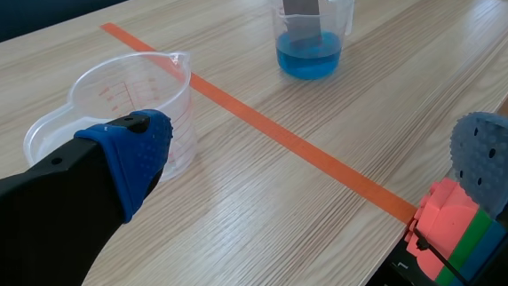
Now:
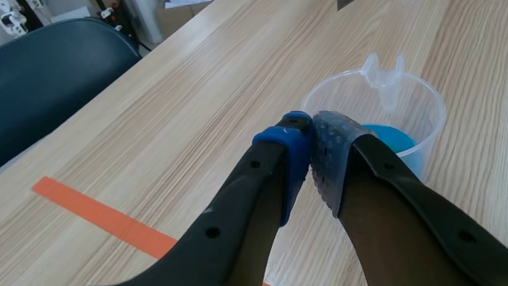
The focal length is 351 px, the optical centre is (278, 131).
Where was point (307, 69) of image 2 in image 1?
hidden
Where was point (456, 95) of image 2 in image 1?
[394, 40]
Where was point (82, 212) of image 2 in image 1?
[128, 42]
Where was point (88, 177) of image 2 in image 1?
[137, 28]
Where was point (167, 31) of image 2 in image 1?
out of view
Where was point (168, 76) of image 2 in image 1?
out of view
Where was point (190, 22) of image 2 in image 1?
out of view
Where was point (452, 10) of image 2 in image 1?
out of view
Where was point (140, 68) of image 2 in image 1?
out of view
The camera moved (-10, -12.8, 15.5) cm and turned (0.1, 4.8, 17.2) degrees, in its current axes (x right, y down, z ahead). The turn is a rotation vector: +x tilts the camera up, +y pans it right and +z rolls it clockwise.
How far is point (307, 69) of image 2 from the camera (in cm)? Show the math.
Match in image 1: hidden, so can't triangulate
Depth by eye ≈ 42.9 cm
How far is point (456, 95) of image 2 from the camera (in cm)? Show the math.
Match in image 1: (394, 40)
Lens distortion: small
Without the rotation = (394, 40) rotated by (-0.1, -4.8, -17.2) degrees = (332, 17)
Parallax in x = 332 − 456 = -124 px
Pixels from centre = 332 − 278 = 54 px
Depth = (focal length × move right − pixels from centre × move ahead) / parallax = (351 × (-10) − 54 × 15.5) / (-124) = (-3510 − 837) / (-124) = -4347 / (-124) = 35.1 cm
